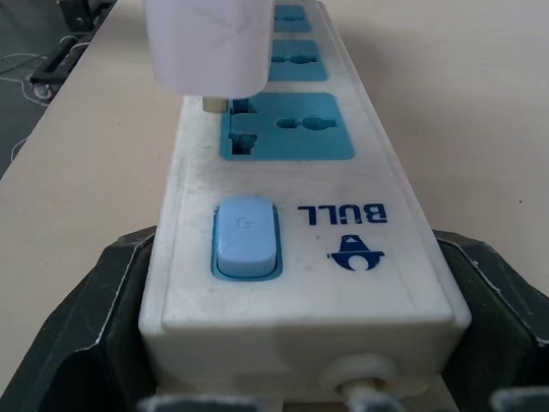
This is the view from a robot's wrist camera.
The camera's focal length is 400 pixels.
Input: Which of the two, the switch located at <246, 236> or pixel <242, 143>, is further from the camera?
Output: Pixel <242, 143>
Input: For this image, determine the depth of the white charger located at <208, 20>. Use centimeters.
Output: 6.4 cm
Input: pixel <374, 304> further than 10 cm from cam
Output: No
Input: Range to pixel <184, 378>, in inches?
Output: 2.7 in
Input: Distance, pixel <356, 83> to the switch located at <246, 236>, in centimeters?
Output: 7.5 cm
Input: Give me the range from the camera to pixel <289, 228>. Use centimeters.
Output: 7.5 cm
